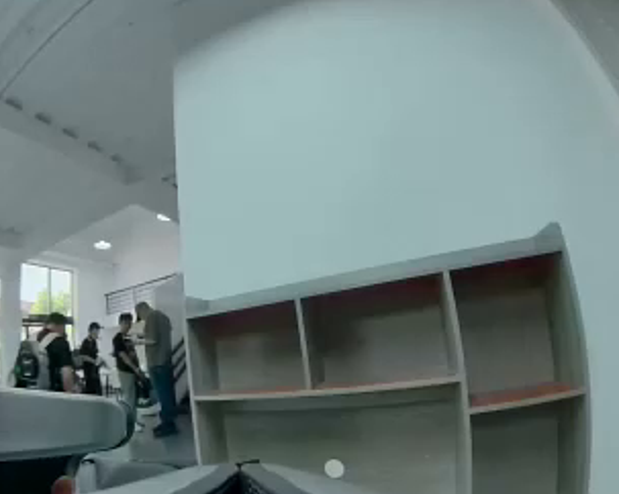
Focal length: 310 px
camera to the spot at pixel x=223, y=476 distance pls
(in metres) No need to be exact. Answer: Approximately 0.08 meters
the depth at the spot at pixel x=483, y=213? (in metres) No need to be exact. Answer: Approximately 0.74 meters
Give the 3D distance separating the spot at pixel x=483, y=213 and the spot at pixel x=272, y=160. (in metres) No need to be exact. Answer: Approximately 0.58 meters
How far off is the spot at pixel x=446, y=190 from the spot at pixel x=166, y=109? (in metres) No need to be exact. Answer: Approximately 1.85 meters
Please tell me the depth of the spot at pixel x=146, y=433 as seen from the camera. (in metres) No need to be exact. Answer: Approximately 2.74 meters
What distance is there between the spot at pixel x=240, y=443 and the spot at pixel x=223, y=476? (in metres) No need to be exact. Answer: Approximately 0.81 meters
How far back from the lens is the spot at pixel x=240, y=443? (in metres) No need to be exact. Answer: Approximately 0.73 meters
